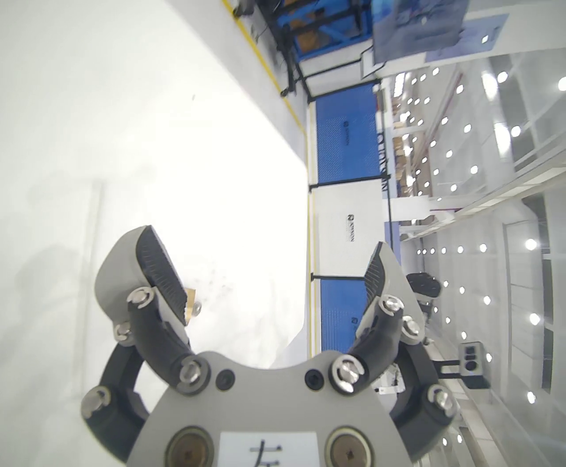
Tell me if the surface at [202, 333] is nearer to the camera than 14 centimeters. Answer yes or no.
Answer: no
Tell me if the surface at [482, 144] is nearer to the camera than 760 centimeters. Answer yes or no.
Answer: yes
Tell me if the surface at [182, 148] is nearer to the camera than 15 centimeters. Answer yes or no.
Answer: no
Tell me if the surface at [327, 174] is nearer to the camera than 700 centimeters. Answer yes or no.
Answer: yes
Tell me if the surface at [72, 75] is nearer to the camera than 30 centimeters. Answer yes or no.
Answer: yes
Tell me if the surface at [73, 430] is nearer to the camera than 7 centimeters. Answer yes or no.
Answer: no
